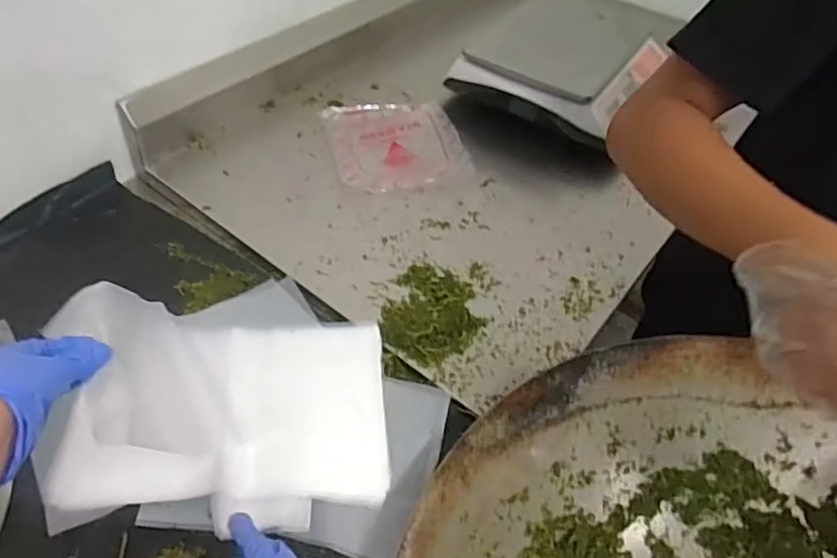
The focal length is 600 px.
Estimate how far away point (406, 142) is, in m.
0.969
